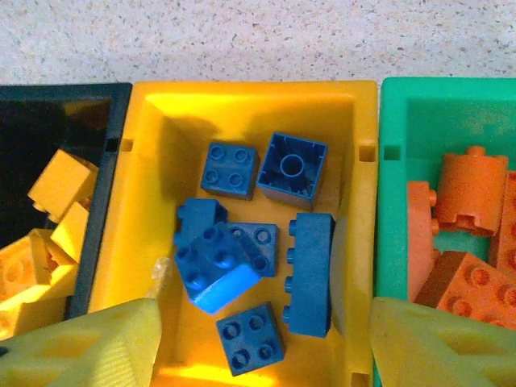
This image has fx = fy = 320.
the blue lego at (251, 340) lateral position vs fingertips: Left 0.6 cm
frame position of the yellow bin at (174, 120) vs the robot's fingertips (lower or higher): Higher
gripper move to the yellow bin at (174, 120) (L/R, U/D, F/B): Left 4.9 cm, up 3.2 cm and forward 10.9 cm
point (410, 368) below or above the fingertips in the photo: Below
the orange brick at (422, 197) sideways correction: Right 8.4 cm
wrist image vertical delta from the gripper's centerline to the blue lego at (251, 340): Down 7.8 cm
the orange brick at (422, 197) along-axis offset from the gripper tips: 8.0 cm
